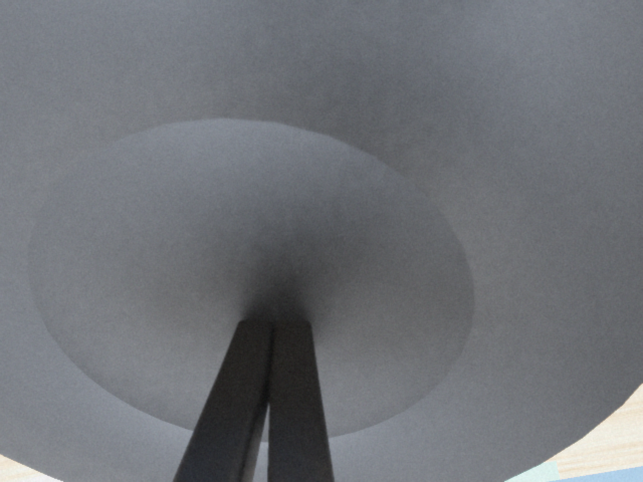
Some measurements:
1. Quick one: depth of the plate at pixel <327, 213>?
From the lens, the plate at pixel <327, 213> is about 8.7 centimetres away.
2. Estimate depth: the point at <78, 446>.
The image puts the point at <78, 446> at a depth of 13.4 centimetres.
3. Say the depth of the point at <313, 165>.
The camera depth at the point at <313, 165> is 8.0 centimetres.
